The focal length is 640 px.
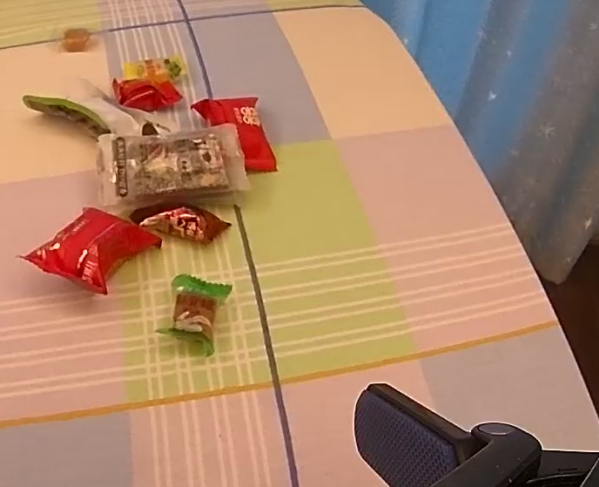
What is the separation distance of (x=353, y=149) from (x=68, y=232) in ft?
0.676

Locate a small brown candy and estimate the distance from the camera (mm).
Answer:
[74, 38], 498 mm

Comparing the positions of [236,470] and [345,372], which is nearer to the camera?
[236,470]

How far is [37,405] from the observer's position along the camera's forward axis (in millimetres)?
295

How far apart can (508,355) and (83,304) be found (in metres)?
0.235

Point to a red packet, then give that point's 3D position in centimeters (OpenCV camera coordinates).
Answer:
(89, 248), at (-10.7, 0.3, 32.3)

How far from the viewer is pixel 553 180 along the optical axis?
129.3 cm

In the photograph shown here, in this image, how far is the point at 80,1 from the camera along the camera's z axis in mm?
553

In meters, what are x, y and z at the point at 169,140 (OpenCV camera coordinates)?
(-0.076, -0.061, 0.376)

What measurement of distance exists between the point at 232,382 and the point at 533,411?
161 millimetres

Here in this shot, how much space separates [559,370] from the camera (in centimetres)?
34.2

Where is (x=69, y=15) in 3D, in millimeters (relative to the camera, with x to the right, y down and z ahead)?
(-199, -207, 534)

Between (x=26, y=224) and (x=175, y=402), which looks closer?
(x=175, y=402)

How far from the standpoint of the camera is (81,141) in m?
0.426

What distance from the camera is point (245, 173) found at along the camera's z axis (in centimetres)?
41.9

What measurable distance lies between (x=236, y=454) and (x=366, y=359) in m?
0.085

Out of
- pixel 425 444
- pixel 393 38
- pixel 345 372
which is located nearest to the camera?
pixel 425 444

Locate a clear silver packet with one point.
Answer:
(171, 166)

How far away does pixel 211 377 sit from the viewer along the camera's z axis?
1.047 ft

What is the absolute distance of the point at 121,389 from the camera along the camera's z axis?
30.7 cm

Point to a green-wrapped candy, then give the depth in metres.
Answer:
(197, 314), 0.325 metres
